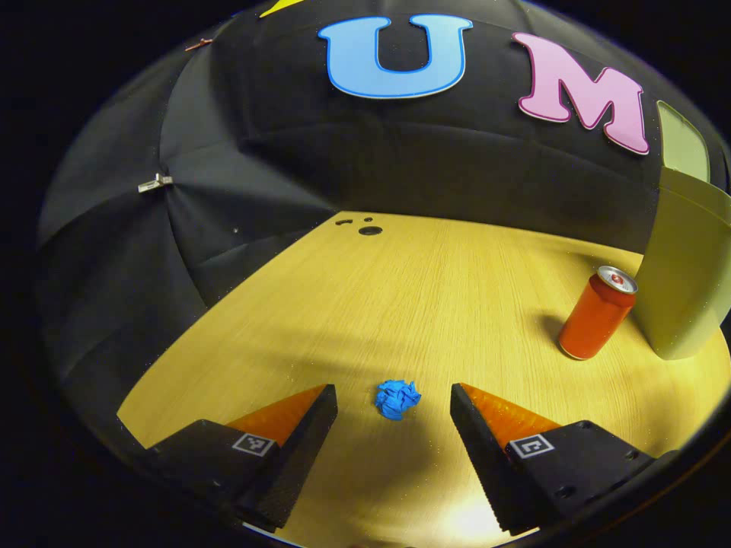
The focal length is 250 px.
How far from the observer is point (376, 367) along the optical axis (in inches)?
8.71

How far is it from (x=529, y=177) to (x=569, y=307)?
33.1 centimetres

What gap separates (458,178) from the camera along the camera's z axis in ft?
1.551

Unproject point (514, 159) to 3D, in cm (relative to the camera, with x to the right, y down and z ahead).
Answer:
(30.4, -27.9, 38.8)

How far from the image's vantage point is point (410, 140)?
44.2cm

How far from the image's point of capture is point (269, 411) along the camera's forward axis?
0.105m

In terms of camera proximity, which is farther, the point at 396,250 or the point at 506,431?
the point at 396,250

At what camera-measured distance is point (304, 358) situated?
0.235m

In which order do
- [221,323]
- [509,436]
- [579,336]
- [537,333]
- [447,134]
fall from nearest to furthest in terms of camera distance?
[509,436], [579,336], [537,333], [221,323], [447,134]

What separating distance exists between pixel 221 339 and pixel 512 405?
0.306 metres

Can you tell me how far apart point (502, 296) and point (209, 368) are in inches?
15.50

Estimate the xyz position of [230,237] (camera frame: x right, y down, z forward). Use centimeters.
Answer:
(-39.4, -11.9, 62.3)

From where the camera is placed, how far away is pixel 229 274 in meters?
0.652

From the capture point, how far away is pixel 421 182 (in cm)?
51.4

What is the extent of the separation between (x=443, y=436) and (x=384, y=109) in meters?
0.601

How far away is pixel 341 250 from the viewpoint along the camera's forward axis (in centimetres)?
45.9

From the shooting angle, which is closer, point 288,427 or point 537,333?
point 288,427

